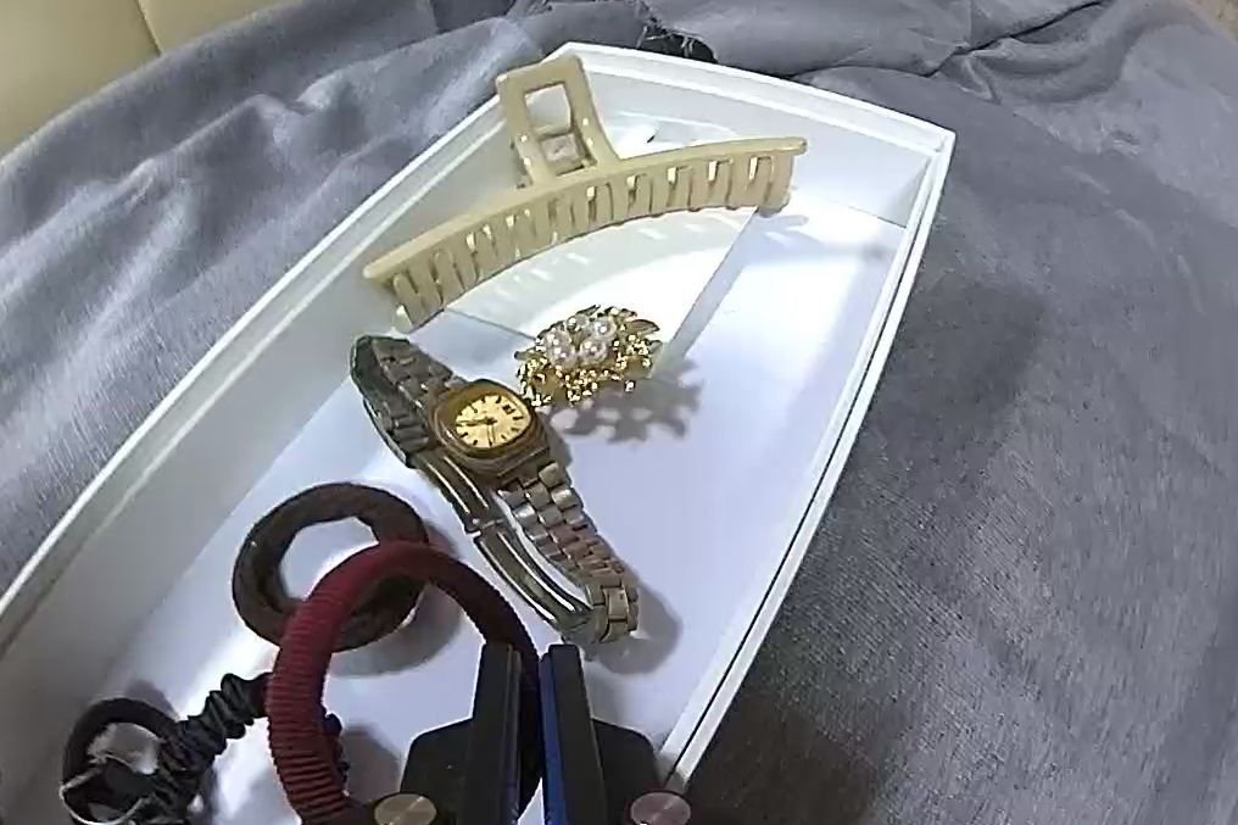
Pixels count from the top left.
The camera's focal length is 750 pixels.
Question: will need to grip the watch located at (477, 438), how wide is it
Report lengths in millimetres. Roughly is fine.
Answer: Approx. 28 mm

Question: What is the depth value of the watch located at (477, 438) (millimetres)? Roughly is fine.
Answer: Approx. 175 mm

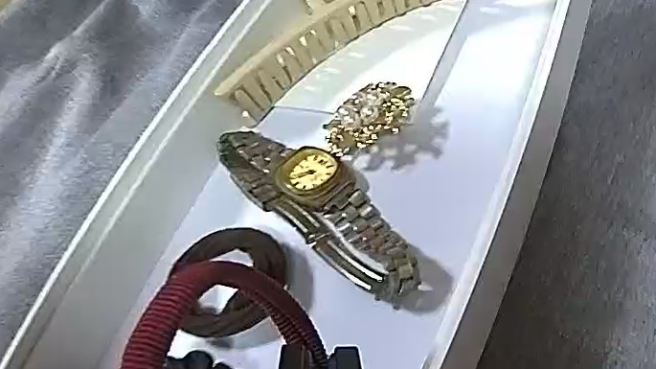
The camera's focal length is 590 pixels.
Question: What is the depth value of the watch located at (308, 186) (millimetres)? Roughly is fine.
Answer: Approx. 208 mm

